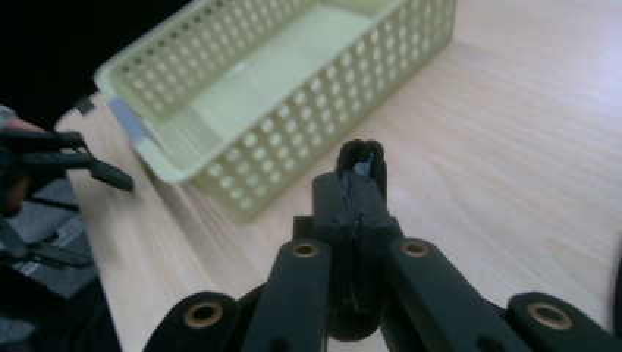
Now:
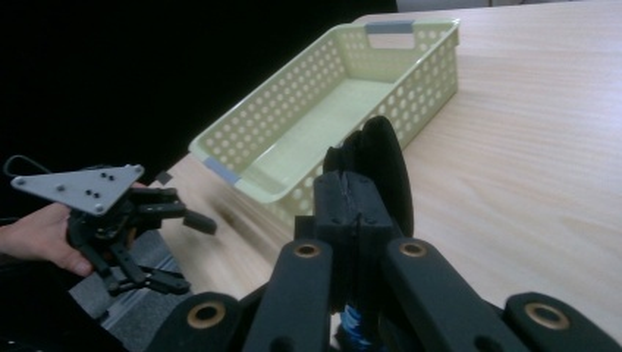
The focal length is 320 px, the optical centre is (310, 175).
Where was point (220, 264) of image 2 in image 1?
[132, 231]
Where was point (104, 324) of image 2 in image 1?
[54, 244]
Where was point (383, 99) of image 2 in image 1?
[351, 43]
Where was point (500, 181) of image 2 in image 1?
[481, 174]
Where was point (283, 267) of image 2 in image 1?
on the gripper
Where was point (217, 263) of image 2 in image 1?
[129, 229]
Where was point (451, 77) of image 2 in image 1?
[446, 20]
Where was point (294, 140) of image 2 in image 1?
[243, 78]
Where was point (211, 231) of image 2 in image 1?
[128, 188]
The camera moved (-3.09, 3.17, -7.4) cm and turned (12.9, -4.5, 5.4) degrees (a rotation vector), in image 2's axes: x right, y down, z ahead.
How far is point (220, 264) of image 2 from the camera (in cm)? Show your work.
In image 1: (132, 231)
Lens distortion: small
Corrected for the turn = (132, 231) rotated by (-12.9, 4.5, -5.4) degrees = (162, 322)
Disparity in x = 162 − 220 = -58 px
Pixels from centre = 162 − 310 = -148 px
Depth = (focal length × move right − pixels from centre × move ahead) ÷ disparity = (320 × (-3.09) − (-148) × (-7.4)) ÷ (-58) = (-988.8 − 1095.2) ÷ (-58) = -2084 ÷ (-58) = 35.9 cm
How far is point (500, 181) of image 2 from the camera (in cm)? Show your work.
In image 1: (481, 174)
Lens distortion: small
Corrected for the turn = (481, 174) rotated by (-12.9, 4.5, -5.4) degrees = (521, 230)
Disparity in y = 230 − 181 = 49 px
Pixels from centre = 230 − 175 = 55 px
Depth = (focal length × move down − pixels from centre × move ahead) ÷ disparity = (320 × 3.17 − 55 × (-7.4)) ÷ 49 = (1014.4 − (-407)) ÷ 49 = 1421.4 ÷ 49 = 29.0 cm
